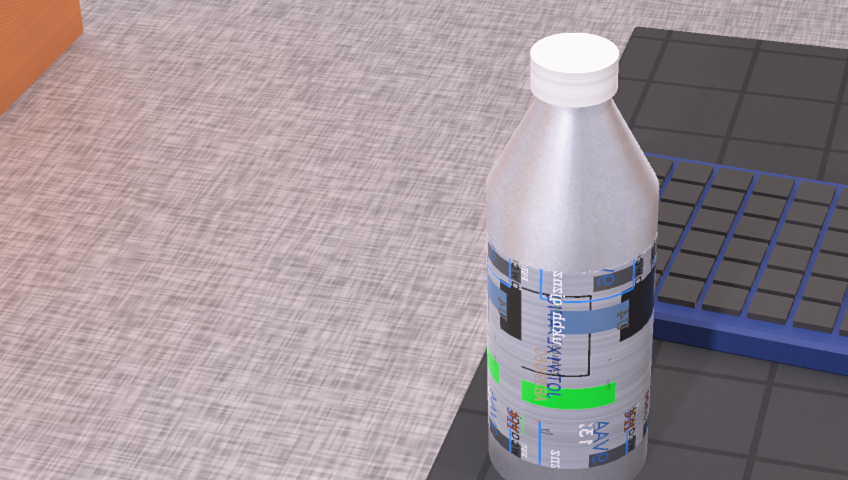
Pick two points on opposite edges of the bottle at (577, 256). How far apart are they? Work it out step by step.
True span ≈ 6.0 cm
Edge pixels: (486, 256), (655, 256)
Apparent span = 655 − 486 = 169 px
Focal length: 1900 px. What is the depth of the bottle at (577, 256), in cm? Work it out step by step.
Depth = focal length × true span / apparent span = 1900 × 6.0 / 169 = 67.5 cm
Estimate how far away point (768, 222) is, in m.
0.840
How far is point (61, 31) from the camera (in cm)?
277.7
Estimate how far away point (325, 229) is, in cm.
237.1
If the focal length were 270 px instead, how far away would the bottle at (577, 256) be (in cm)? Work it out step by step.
Depth = focal length × true span / apparent span = 270 × 6.0 / 169 = 9.6 cm
